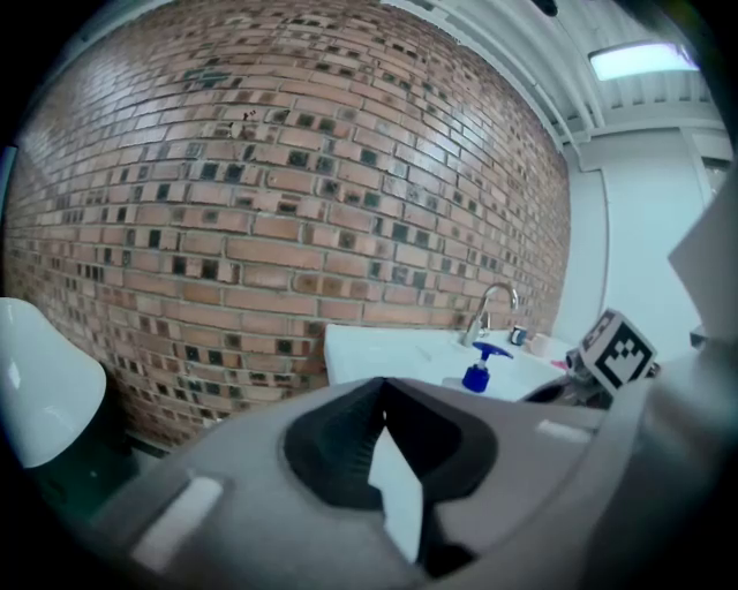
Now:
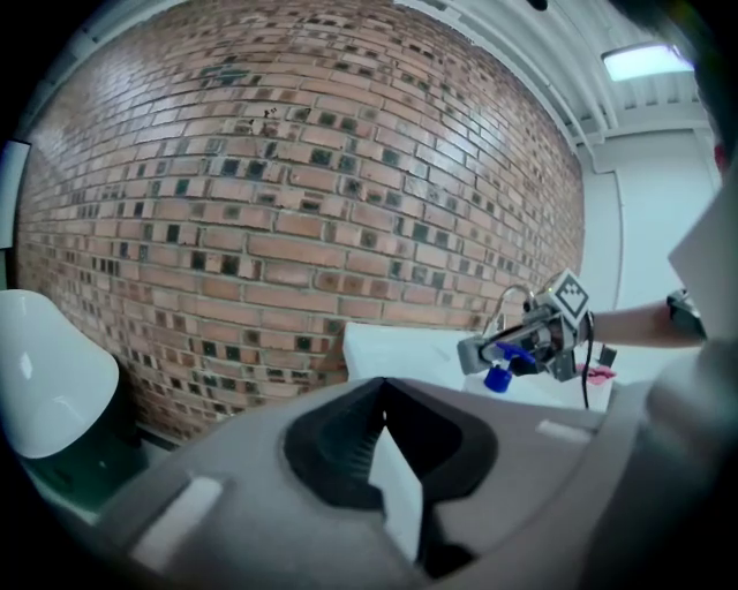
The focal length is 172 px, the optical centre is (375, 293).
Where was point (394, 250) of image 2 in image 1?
[374, 251]
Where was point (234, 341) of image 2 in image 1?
[216, 346]
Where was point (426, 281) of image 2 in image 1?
[406, 281]
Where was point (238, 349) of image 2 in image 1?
[220, 354]
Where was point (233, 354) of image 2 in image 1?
[216, 358]
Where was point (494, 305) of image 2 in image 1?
[477, 304]
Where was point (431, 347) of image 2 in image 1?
[414, 347]
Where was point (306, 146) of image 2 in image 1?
[283, 148]
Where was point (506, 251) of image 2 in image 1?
[489, 250]
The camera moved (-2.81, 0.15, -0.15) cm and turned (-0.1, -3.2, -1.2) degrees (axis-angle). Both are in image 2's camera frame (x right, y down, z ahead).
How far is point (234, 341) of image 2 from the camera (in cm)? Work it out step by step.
In image 1: (216, 346)
Lens distortion: too large to triangulate
Depth by eye ≈ 38.1 cm
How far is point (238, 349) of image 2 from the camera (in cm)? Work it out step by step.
In image 1: (220, 354)
Lens distortion: too large to triangulate
Depth by eye ≈ 38.7 cm
